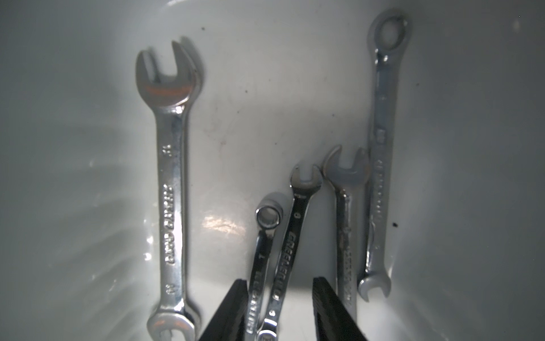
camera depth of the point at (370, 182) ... 89 mm.
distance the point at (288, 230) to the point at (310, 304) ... 44 mm.
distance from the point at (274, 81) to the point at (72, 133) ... 80 mm.
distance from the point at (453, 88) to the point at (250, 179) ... 94 mm.
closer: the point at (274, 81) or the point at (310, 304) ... The point at (274, 81).
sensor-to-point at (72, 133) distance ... 72 mm.
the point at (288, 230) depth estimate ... 96 mm.
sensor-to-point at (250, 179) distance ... 93 mm.
